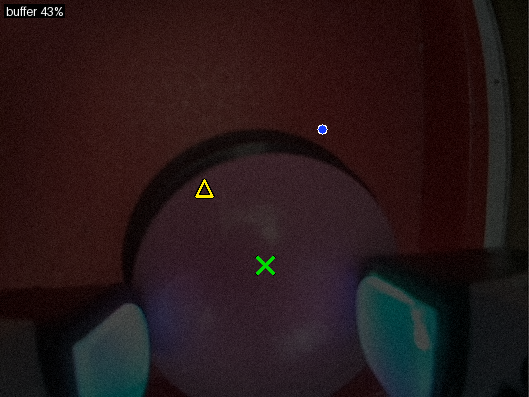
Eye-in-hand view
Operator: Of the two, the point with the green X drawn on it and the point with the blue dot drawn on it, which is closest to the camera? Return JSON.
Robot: {"answer": "point with the green X drawn on it"}
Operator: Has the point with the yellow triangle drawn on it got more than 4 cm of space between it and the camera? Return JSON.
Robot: {"answer": true}
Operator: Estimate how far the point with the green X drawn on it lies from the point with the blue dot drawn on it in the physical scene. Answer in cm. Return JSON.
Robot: {"answer_cm": 6.0}
